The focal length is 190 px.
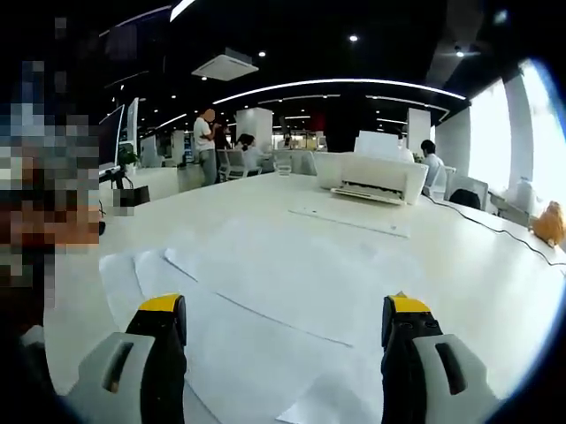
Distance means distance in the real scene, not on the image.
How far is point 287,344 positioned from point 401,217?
443 millimetres

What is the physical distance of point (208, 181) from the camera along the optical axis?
9.592 ft

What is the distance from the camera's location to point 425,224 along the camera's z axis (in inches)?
15.02

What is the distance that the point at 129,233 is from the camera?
303mm

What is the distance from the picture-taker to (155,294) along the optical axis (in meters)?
0.166

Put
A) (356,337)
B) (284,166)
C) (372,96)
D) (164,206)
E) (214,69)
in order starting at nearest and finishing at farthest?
(356,337) → (164,206) → (284,166) → (214,69) → (372,96)

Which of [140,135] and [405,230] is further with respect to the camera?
[140,135]

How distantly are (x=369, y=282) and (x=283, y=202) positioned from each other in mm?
359

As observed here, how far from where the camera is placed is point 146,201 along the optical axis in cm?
152.9

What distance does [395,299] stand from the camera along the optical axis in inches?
3.37

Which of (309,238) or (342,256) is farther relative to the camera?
(309,238)

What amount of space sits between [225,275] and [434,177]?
2594 millimetres

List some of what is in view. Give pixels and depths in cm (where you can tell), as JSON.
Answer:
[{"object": "cable", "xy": [483, 225]}, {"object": "table", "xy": [495, 274]}, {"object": "white printer", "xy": [371, 177], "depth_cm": 62.2}]

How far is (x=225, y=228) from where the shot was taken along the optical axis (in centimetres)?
35.5

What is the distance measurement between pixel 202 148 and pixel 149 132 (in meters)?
3.645

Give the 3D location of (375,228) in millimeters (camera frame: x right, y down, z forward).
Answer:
(198, 31, 366)

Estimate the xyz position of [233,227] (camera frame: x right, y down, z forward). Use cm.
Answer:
(-9.9, 2.6, 35.9)

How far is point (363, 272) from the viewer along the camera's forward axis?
226 millimetres
